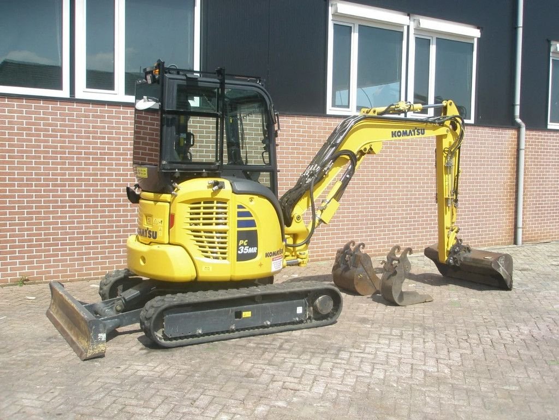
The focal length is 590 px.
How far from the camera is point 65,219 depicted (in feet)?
27.3

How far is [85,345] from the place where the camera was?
5.41 metres

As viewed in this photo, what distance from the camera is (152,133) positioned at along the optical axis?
6.02 m

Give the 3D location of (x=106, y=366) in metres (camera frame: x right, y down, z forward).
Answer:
(-1.53, 1.39, 5.24)

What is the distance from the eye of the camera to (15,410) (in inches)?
171

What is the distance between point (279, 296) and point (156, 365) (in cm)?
154

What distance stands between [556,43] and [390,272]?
27.9 ft

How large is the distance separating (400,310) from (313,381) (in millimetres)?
2674

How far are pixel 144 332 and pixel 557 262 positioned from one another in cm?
833

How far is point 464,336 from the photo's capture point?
6.32m

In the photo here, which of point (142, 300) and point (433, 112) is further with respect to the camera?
point (433, 112)

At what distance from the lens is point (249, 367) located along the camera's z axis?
525cm

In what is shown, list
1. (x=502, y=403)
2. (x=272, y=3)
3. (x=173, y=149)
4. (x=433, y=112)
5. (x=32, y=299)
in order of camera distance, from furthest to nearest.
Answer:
(x=433, y=112) → (x=272, y=3) → (x=32, y=299) → (x=173, y=149) → (x=502, y=403)

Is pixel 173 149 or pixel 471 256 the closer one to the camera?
pixel 173 149

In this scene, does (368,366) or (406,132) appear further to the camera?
(406,132)

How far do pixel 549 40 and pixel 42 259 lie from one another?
11.3 metres

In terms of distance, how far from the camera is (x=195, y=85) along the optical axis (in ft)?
19.7

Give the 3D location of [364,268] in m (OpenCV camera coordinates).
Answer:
(1.15, 0.79, 8.02)

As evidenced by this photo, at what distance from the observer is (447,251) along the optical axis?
27.7 feet

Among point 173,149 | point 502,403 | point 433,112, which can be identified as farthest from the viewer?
point 433,112

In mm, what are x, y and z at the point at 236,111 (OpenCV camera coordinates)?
(-452, -1039, 6219)

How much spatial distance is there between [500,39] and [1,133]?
387 inches

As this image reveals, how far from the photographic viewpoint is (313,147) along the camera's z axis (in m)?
10.2
